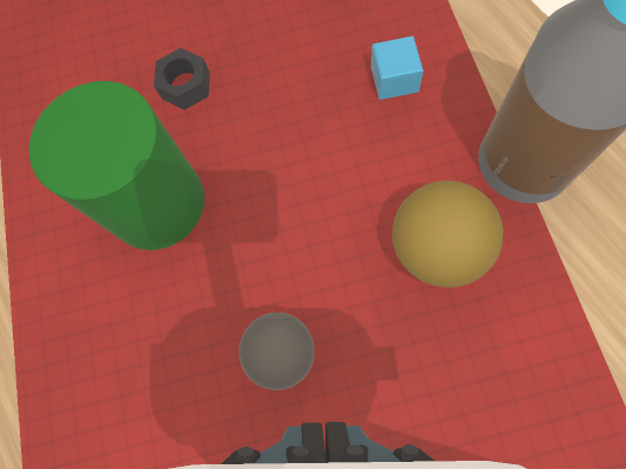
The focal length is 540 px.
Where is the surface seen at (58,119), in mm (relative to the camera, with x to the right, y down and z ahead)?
(-123, -56, 254)

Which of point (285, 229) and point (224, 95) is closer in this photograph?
point (285, 229)

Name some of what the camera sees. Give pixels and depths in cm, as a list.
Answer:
- nut (177, 68): 35.5 cm
- ball (448, 234): 26.0 cm
- cylinder (116, 165): 24.5 cm
- bottle (585, 78): 21.2 cm
- block (396, 67): 32.3 cm

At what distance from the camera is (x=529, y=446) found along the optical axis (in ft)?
0.93

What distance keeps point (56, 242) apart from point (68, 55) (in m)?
0.14

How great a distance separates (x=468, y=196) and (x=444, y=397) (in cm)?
10.9

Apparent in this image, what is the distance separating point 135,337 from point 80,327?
0.04 meters

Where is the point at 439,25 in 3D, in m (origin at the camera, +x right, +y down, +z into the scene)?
(0.085, -0.141, 0.359)

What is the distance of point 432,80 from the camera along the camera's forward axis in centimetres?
34.7

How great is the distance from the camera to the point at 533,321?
0.983 feet

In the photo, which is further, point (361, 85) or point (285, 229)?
point (361, 85)

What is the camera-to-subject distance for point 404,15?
0.36 metres

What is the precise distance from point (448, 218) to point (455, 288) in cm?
6.2

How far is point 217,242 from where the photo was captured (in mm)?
325

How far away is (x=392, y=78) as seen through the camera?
0.32m

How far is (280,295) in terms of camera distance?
313 millimetres

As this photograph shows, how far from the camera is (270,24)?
369mm
